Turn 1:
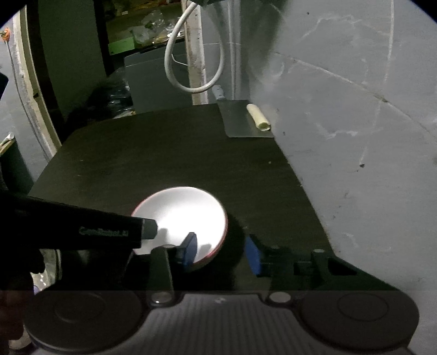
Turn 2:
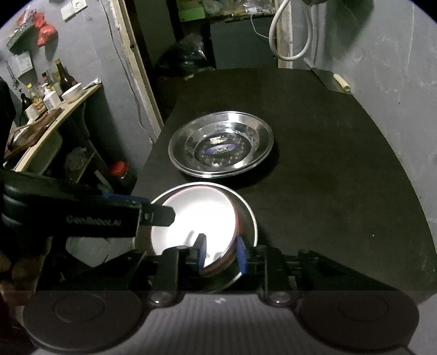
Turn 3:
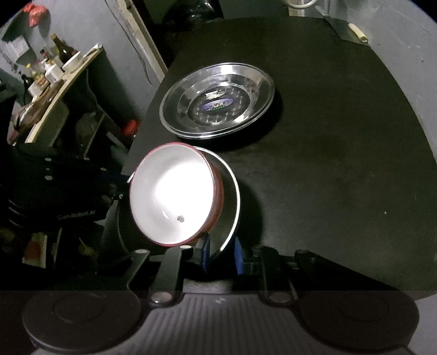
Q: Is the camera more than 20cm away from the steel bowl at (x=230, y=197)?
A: No.
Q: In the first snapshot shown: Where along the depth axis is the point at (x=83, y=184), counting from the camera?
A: Somewhere near 26.8cm.
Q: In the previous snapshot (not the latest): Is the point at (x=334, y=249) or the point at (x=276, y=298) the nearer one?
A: It's the point at (x=276, y=298).
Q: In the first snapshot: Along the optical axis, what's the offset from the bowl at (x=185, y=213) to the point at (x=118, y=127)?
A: by 21.6cm
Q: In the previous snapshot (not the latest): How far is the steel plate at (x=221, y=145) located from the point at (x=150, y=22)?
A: Straight line: 185.8cm.
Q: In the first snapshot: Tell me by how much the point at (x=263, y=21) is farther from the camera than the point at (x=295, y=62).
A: About 5.2cm.
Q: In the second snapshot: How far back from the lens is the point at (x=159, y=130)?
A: 117.0cm, roughly.
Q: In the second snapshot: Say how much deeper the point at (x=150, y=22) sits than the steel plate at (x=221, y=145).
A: Estimated 96.5cm.
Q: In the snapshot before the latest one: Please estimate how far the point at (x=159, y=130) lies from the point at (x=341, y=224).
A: About 115.9cm apart.
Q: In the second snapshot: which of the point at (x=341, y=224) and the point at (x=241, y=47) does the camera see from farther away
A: The point at (x=241, y=47) is further.
